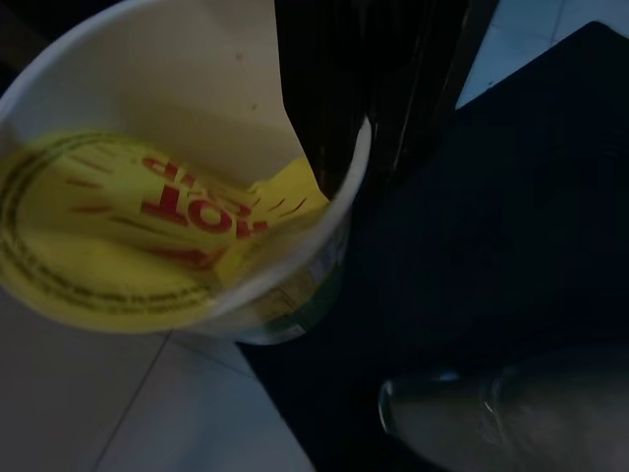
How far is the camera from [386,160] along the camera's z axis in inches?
3.05

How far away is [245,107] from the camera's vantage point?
5.07 inches

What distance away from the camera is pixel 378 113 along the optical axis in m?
0.071

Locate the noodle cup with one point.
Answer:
(187, 197)

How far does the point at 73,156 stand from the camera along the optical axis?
9.6 cm

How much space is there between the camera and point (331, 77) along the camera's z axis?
6.6 cm

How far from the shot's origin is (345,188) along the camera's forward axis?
0.072 meters

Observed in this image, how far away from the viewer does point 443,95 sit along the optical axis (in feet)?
0.224

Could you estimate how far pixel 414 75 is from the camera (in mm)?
65
